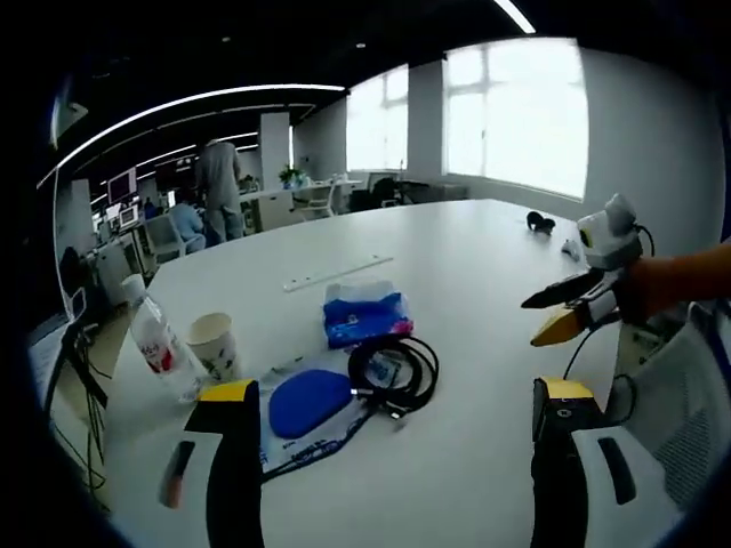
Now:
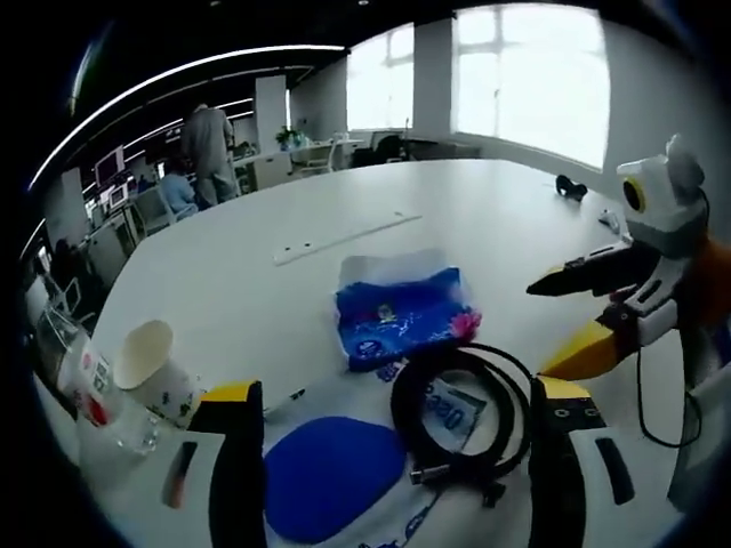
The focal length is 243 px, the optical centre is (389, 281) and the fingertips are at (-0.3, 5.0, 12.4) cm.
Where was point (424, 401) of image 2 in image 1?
[367, 363]
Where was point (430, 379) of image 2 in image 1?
[372, 353]
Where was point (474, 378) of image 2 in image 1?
[401, 355]
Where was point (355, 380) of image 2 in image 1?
[331, 353]
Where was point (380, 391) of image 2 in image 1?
[344, 358]
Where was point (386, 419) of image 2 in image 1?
[345, 372]
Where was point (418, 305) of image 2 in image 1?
[373, 315]
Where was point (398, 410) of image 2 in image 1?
[351, 367]
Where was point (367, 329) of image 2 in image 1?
[341, 327]
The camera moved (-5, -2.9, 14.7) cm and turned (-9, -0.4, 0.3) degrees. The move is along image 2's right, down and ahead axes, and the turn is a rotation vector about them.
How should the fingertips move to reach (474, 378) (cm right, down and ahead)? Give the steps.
In image 1: (401, 355)
Lens distortion: too large to triangulate
Depth by eye ≈ 17.4 cm
Right of the camera ≈ 6.8 cm
Down from the camera ≈ 7.7 cm
Offset = (right, down, depth) − fingertips = (6.8, 7.7, 17.4) − (-0.3, 5.0, 12.4) = (7.1, 2.7, 5.0) cm
Would closing now pinch that exact spot? no
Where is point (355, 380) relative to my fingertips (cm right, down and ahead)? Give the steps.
In image 1: (331, 353)
Lens distortion: small
Without the rotation = (331, 353) rotated by (9, 0.4, -0.3) degrees = (335, 313)
Shift in y = 313 − 380 = -67 px
Pixels from centre = 313 − 281 = 32 px
Depth = (focal length × move down − pixels from centre × move ahead) ÷ shift = (243 × (-2.9) − 32 × 14.7) ÷ (-67) = (-704.7 − 470.4) ÷ (-67) = -1175.1 ÷ (-67) = 17.5 cm
Right of the camera ≈ -2.6 cm
Down from the camera ≈ 7.7 cm
Offset = (right, down, depth) − fingertips = (-2.6, 7.7, 17.5) − (-0.3, 5.0, 12.4) = (-2.3, 2.7, 5.1) cm
Would closing now pinch that exact spot? no
